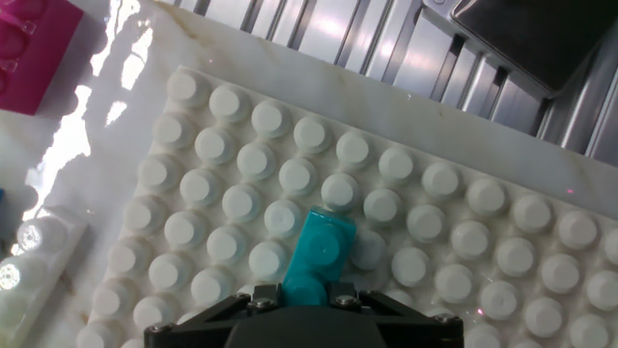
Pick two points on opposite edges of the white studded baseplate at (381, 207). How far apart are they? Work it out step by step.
Physical size ≈ 31.5 cm
Edges: (126, 207), (575, 207)
Apparent size = 575 - 126 = 449 px
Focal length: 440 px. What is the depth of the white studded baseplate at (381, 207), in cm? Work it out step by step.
Distance = focal length × physical size / apparent size = 440 × 31.5 / 449 = 30.9 cm
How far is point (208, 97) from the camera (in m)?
0.316
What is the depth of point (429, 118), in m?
0.344
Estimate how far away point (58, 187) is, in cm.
34.9
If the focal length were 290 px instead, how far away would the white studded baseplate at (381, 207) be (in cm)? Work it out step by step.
Distance = focal length × physical size / apparent size = 290 × 31.5 / 449 = 20.3 cm
